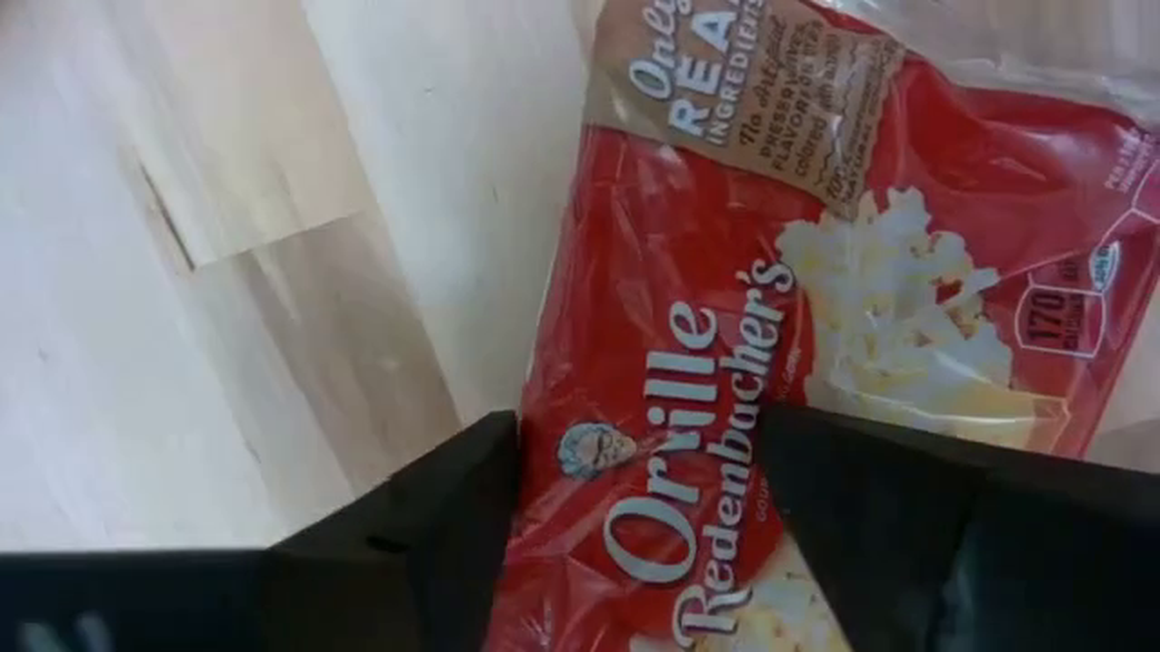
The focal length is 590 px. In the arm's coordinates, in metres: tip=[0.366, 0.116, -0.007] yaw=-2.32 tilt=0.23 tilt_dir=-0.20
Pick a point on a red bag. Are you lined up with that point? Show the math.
Red bag: at (762, 363)
Spot straight below the gripper: (639, 433)
Gap right in the image: about 0.020 m
Gap up in the image: about 0.015 m
Image right, in the arm's axes = (cos(yaw), sin(yaw)) = (cos(-2.32), sin(-2.32)) = (-0.681, -0.732)
Image up, in the arm's axes = (-sin(yaw), cos(yaw)) = (0.732, -0.681)
Move = gap right * image right + gap up * image up = 0.020 * (-0.681, -0.732) + 0.015 * (0.732, -0.681) = (-0.003, -0.025) m
Goal = tip + move = (0.366, 0.116) + (-0.003, -0.025) = (0.363, 0.091) m
Distance to move = sqrt((-0.003)^2 + (-0.025)^2) = 0.025 m
Lined up (within 0.02 m)? 0.025 >= 0.02, so no
